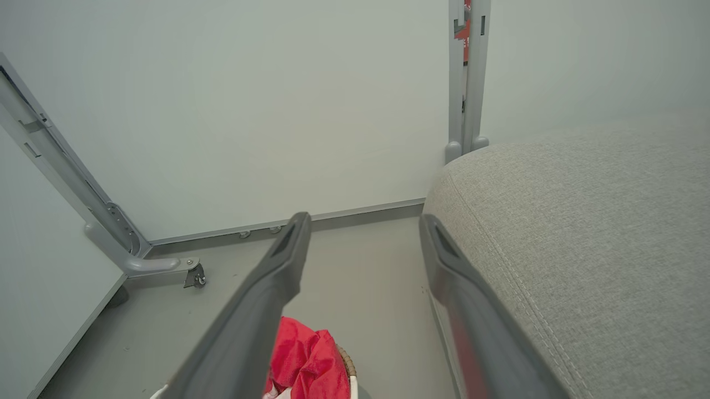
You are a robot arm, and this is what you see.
In this image, which is closer: the surface at 327,99 or the surface at 557,194? Format: JSON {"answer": "surface at 557,194"}
Tell me the distance between the camera and the surface at 526,96. Use centimetres. Roughly is fine. Format: JSON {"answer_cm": 63}
What depth does the camera see the surface at 104,27 at? Use centimetres. Roughly is fine. Format: JSON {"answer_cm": 52}
Please tell me the depth of the surface at 102,111 as seen from the camera. Use centimetres. Roughly is fine. Format: JSON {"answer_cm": 62}
The surface at 213,51 vs the surface at 409,227: is the first one farther from the camera? Format: JSON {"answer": false}
